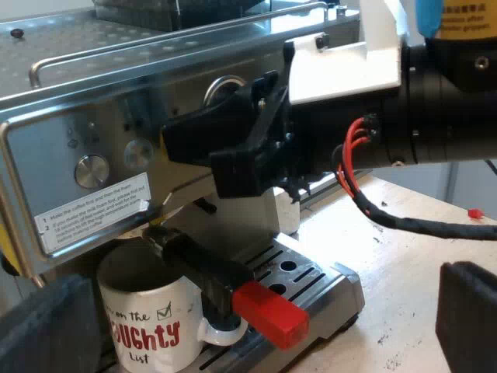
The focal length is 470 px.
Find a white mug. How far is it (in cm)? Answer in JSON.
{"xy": [159, 325], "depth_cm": 37.8}
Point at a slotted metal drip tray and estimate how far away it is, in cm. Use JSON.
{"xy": [327, 291], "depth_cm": 48.8}
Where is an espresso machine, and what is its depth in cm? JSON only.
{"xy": [88, 174], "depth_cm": 26.5}
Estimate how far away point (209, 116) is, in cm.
26.6
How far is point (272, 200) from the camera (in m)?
0.57
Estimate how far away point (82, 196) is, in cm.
26.7
